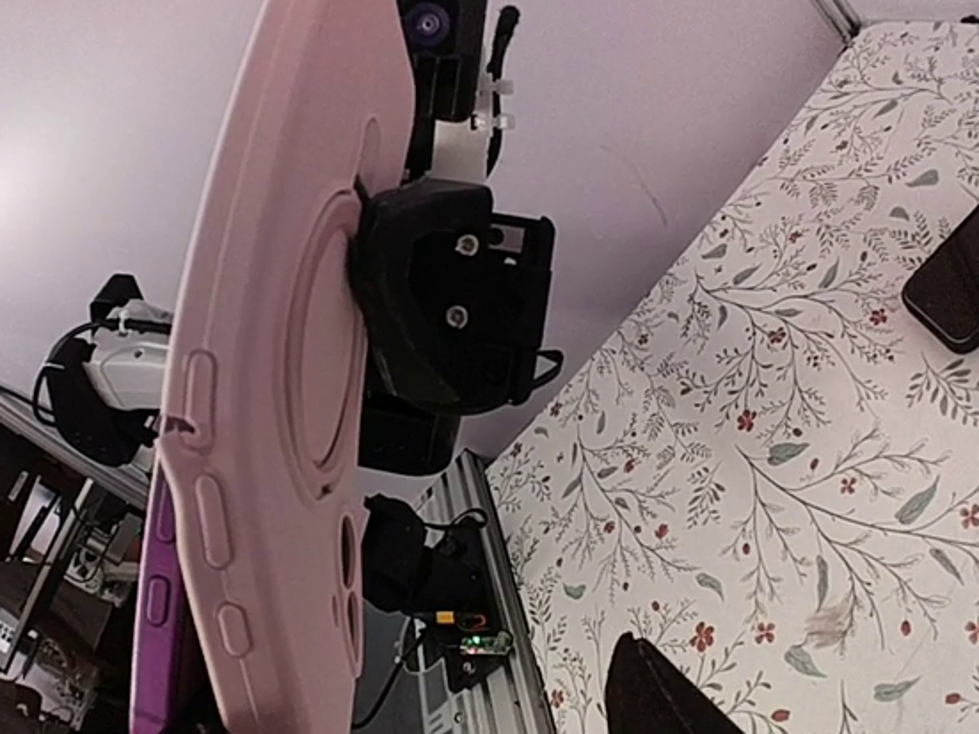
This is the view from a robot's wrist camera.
[request] Is the pink case located at (267, 338)'s pixel x-coordinate greater than half the image width?
A: no
B: yes
[reply] A: no
[request] With pixel x growing to the right, is the black phone located at (951, 294)'s x-coordinate smaller or larger than the gripper's in the camera image?
A: smaller
B: larger
[reply] B: larger
[request] Measuring sideways from the purple case located at (169, 672), which edge of the frame, right or left, could a ruler reach in the shortest distance?
A: left
B: right
[reply] A: left
[request] Counting pixel columns from the left edge, does the pink case located at (267, 338) come after the middle column?
A: no
B: yes
[reply] A: no
